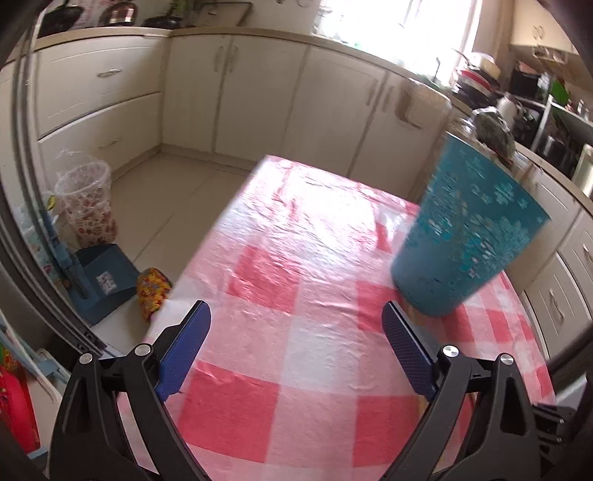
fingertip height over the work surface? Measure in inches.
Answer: about 1.5 in
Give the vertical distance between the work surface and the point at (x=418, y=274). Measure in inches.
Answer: about 1.3 in
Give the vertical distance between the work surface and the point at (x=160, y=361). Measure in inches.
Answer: about 2.6 in
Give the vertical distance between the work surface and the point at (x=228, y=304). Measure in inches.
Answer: about 0.0 in
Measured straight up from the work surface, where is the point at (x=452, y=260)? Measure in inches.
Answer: about 2.7 in
